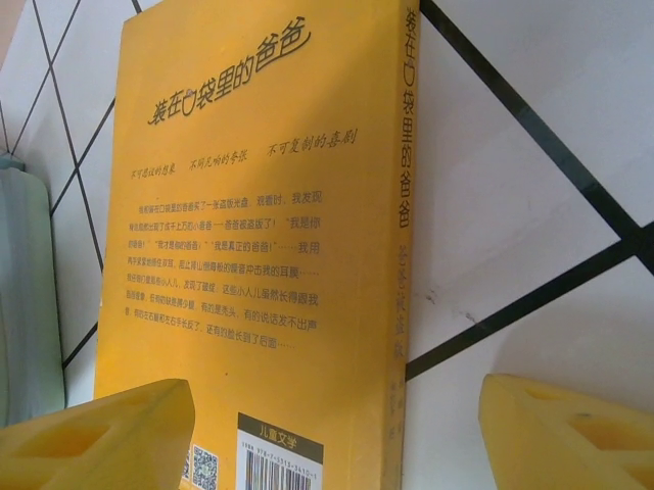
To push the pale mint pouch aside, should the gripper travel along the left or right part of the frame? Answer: Left
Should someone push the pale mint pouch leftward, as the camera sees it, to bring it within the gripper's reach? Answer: No
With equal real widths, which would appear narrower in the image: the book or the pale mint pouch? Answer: The pale mint pouch
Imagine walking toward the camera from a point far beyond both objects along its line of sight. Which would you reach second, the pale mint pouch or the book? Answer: The book
